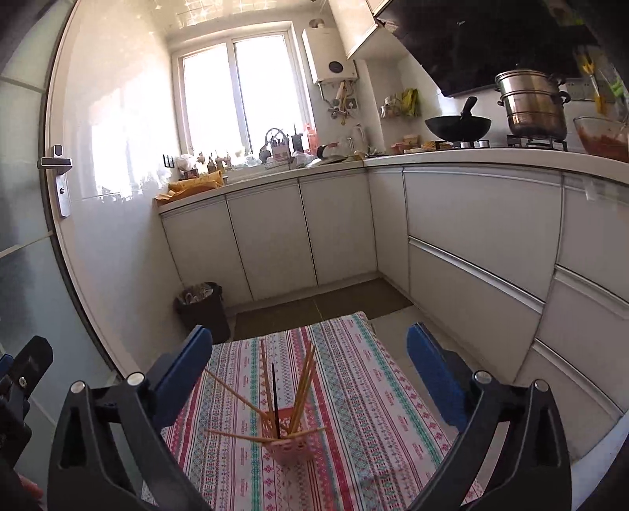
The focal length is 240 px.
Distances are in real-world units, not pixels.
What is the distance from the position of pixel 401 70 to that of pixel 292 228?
57.64 inches

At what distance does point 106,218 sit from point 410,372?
50.36 inches

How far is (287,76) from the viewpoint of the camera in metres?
1.60

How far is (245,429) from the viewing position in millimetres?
401

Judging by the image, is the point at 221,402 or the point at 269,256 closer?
the point at 221,402

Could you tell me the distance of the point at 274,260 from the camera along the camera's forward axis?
4.504 ft

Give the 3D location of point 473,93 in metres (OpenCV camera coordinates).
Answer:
(0.861, -0.883, 0.825)

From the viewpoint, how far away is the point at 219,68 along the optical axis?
4.835 feet

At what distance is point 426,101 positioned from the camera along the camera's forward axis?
48.07 inches

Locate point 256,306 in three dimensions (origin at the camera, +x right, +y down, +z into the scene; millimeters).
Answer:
(-328, 283, 1453)

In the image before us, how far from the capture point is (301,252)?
1.39 meters

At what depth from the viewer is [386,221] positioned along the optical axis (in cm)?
125.6

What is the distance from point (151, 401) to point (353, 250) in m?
1.44

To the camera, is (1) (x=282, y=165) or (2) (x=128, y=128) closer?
(2) (x=128, y=128)

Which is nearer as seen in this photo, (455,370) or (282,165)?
(455,370)

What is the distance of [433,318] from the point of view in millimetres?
1015

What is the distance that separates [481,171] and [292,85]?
1749mm

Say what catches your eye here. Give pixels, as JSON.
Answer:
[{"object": "dark chopstick", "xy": [275, 397]}, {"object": "chopsticks", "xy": [303, 377]}]
